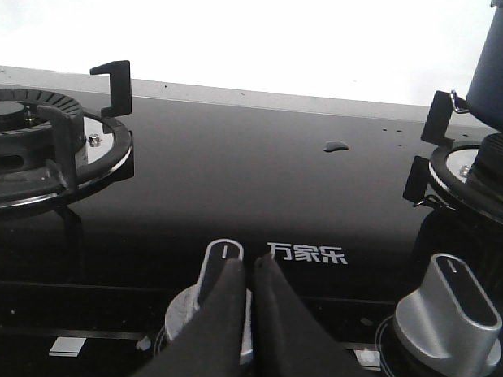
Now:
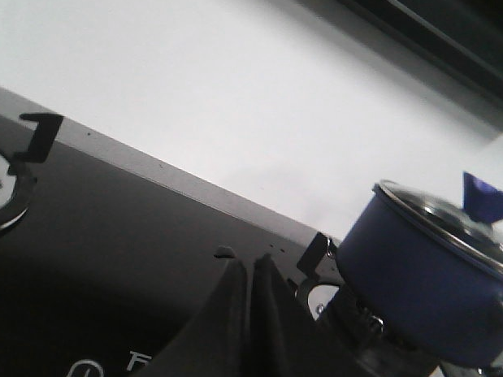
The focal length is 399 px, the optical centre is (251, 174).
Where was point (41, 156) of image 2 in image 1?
[126, 107]
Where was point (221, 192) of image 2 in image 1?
[312, 99]
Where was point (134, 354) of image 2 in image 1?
[272, 245]
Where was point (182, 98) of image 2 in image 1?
[239, 14]
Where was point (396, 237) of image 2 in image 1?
out of view
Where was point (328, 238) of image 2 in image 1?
[451, 93]
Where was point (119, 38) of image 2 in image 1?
out of view
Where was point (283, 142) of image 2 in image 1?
[362, 20]
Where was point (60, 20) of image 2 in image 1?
out of view
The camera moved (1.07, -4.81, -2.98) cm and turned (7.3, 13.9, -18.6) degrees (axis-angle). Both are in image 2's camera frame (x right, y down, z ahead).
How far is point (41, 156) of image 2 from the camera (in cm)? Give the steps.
Match in image 1: (126, 107)
Lens distortion: small
Without the rotation = (126, 107) rotated by (-7.3, -13.9, 18.6) degrees = (38, 98)
Disparity in y = 98 − 156 = -58 px
Pixels from centre = 98 − 174 = -76 px
Depth = (focal length × move down − pixels from centre × move ahead) ÷ disparity = (399 × (-4.81) − (-76) × (-2.98)) ÷ (-58) = (-1919.19 − 226.48) ÷ (-58) = -2145.67 ÷ (-58) = 37.0 cm
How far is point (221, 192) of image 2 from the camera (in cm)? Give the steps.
Match in image 1: (312, 99)
Lens distortion: small
Without the rotation = (312, 99) rotated by (-7.3, -13.9, 18.6) degrees = (228, 158)
Disparity in y = 158 − 192 = -34 px
Pixels from centre = 158 − 174 = -16 px
Depth = (focal length × move down − pixels from centre × move ahead) ÷ disparity = (399 × (-4.81) − (-16) × (-2.98)) ÷ (-34) = (-1919.19 − 47.68) ÷ (-34) = -1966.87 ÷ (-34) = 57.8 cm
